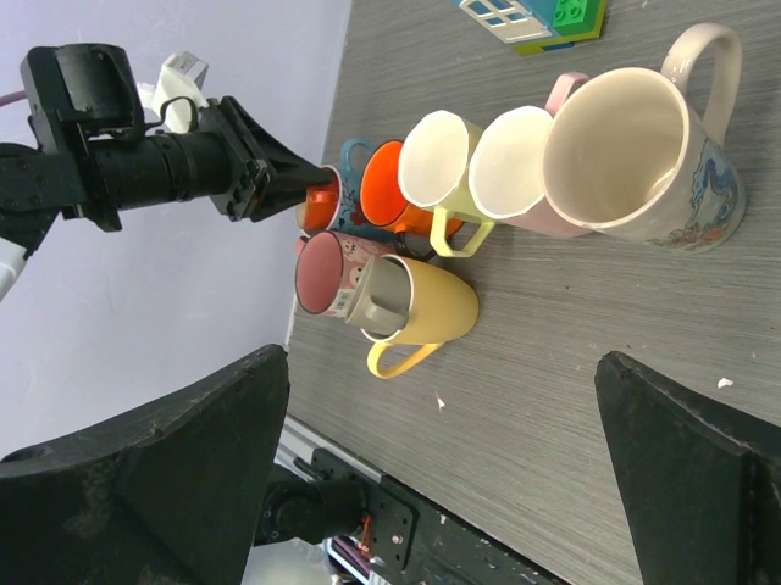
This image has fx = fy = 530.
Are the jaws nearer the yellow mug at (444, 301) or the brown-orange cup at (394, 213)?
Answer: the yellow mug
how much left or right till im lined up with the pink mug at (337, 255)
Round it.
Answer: 11 centimeters to the left
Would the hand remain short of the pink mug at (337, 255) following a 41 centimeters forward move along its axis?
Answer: no
